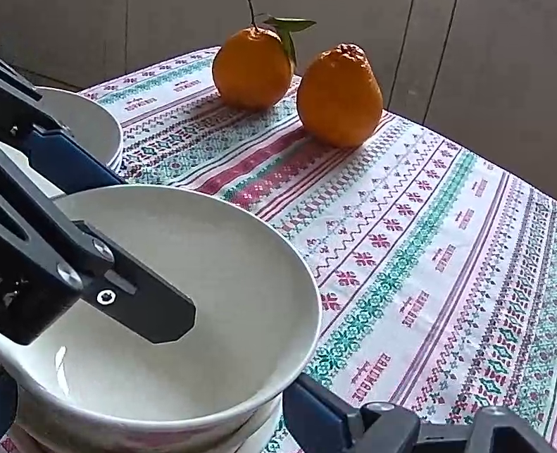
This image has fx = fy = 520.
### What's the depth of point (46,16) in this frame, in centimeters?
144.0 cm

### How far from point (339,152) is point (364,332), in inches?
8.5 in

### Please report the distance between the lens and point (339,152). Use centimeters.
48.2 cm

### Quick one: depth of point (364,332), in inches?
12.1 in

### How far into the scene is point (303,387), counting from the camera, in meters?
0.131 m

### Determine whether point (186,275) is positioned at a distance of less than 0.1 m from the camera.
no

